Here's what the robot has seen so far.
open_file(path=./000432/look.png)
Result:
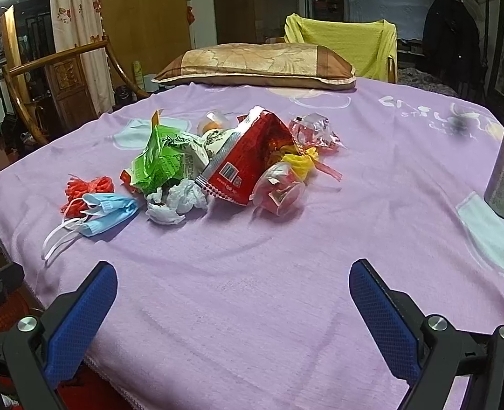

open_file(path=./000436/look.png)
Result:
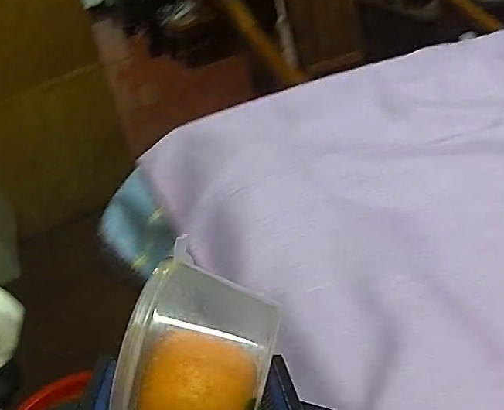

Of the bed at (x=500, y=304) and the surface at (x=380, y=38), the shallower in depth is the bed at (x=500, y=304).
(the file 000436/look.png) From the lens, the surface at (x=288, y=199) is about 27.3 centimetres away.
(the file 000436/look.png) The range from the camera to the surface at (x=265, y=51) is 75.4 centimetres.
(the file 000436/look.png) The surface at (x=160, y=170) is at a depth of 31.7 centimetres.
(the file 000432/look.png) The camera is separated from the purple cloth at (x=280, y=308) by 21.0 centimetres.
